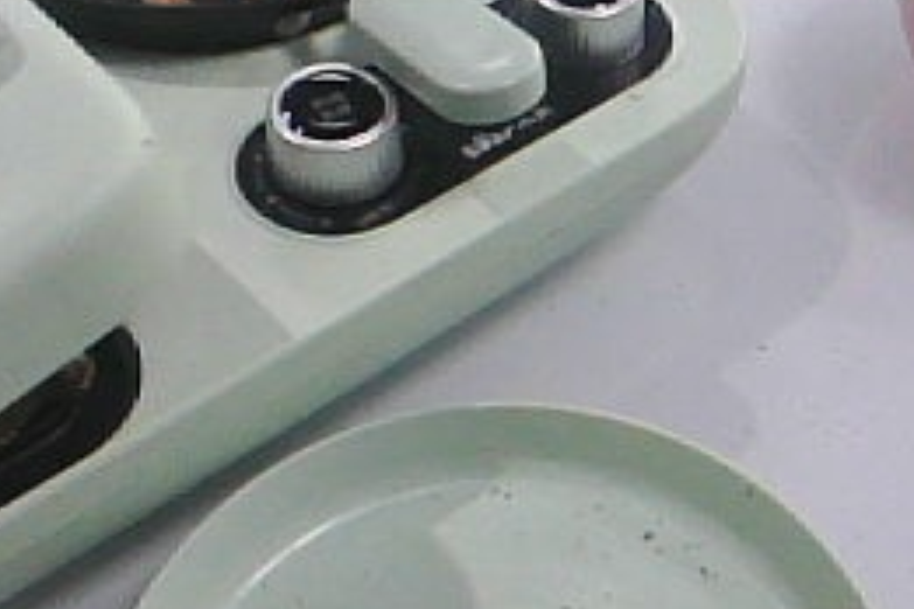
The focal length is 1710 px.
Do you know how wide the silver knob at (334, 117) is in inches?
1.3
